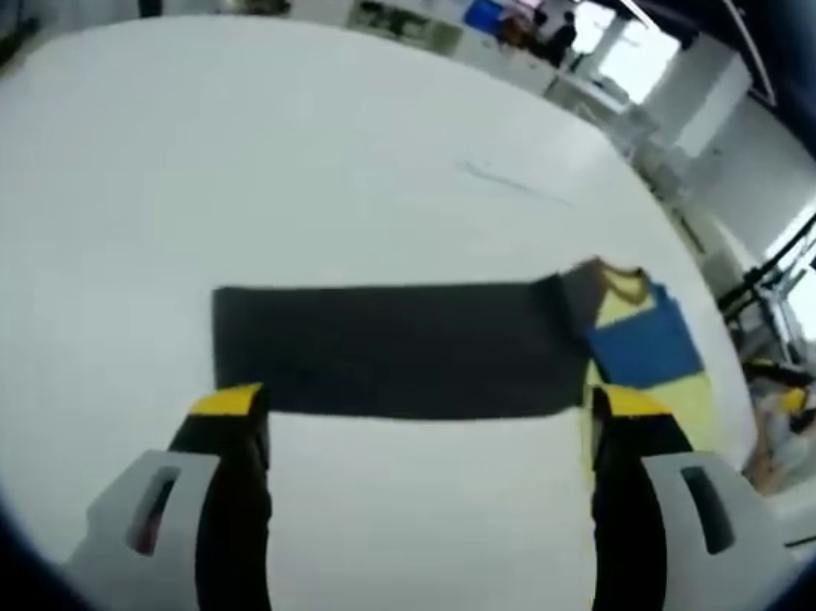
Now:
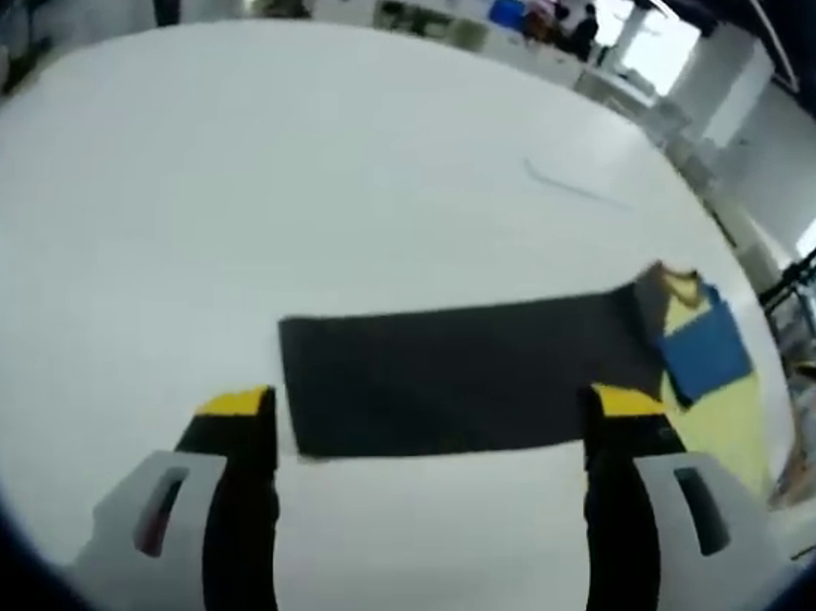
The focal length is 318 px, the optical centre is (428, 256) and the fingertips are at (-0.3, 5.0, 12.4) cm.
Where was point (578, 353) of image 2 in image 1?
[496, 338]
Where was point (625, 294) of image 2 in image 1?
[550, 285]
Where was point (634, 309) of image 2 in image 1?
[561, 300]
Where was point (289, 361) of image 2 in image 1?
[218, 328]
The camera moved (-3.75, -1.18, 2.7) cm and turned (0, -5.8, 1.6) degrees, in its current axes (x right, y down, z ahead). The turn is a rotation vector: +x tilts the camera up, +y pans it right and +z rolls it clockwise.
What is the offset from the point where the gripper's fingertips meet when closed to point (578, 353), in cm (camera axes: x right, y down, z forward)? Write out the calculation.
In image 1: (496, 338)
Lens distortion: too large to triangulate
Depth ≈ 22.9 cm
Right of the camera ≈ 12.2 cm
Down from the camera ≈ 7.9 cm
From the fingertips = (right, down, depth) - fingertips = (12.2, 7.9, 22.9) - (-0.3, 5.0, 12.4) = (12.5, 2.9, 10.5) cm
Is that point where the fingertips would close? no
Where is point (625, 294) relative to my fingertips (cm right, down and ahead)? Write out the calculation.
In image 1: (550, 285)
Lens distortion: too large to triangulate
Depth ≈ 27.9 cm
Right of the camera ≈ 20.3 cm
Down from the camera ≈ 3.9 cm
From the fingertips = (right, down, depth) - fingertips = (20.3, 3.9, 27.9) - (-0.3, 5.0, 12.4) = (20.6, -1.1, 15.5) cm
Is that point where the fingertips would close? no
